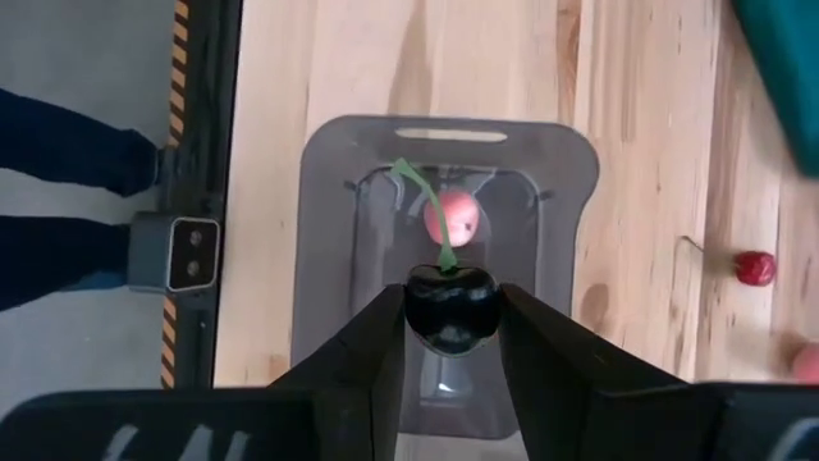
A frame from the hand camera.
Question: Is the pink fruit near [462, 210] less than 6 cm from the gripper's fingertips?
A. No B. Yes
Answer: A. No

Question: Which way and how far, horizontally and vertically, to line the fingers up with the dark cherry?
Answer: Left 0.2 cm; up 0.7 cm

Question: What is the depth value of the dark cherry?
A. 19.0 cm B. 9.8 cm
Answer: B. 9.8 cm

